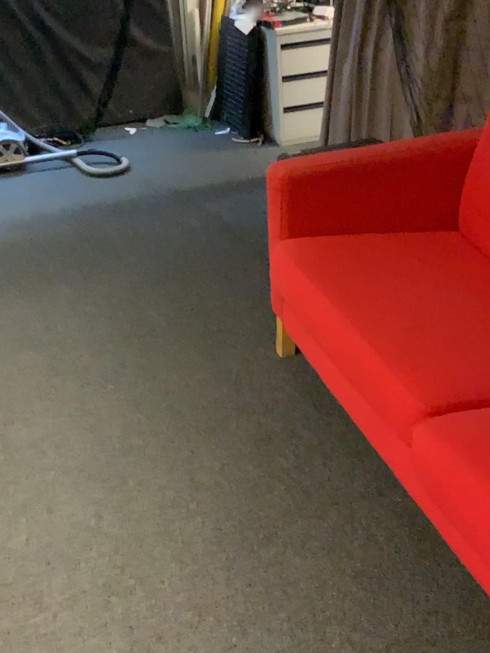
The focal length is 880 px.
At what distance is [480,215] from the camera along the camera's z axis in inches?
101

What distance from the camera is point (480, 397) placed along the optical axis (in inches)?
73.7

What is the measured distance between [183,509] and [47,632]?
469 millimetres

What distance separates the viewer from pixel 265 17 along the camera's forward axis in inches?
185

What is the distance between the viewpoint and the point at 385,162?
2.57 m

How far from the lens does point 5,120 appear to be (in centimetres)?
493

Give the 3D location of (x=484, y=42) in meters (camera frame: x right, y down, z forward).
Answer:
(0.86, -1.02, 3.17)

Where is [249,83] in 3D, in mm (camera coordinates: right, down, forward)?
(23, -1344, 4877)

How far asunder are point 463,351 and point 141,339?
1.29 m

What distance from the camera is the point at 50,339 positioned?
119 inches

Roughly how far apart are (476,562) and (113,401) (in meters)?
1.36

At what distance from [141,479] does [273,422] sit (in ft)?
1.40

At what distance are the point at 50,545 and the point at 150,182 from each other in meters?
2.60

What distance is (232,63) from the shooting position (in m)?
4.98

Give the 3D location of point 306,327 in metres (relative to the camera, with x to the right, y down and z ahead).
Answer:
(0.17, 0.00, 2.36)

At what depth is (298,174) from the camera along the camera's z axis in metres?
2.50

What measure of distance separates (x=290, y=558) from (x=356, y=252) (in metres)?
0.88

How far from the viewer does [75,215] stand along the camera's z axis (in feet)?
13.3
